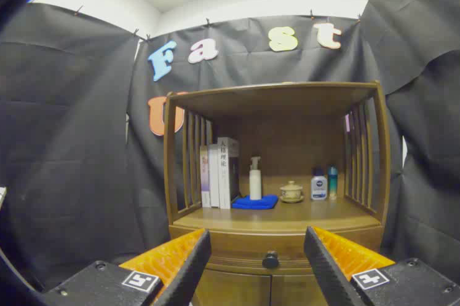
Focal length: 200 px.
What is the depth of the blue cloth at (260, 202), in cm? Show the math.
Physical size ≈ 14.6 cm
Endpoints: (233, 202), (276, 202)
Size in the image = 276 - 233 = 43 px
Depth = focal length × physical size / size in the image = 200 × 14.6 / 43 = 67.9 cm
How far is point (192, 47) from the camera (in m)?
1.20
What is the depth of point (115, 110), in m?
1.03
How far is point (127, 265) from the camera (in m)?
0.07
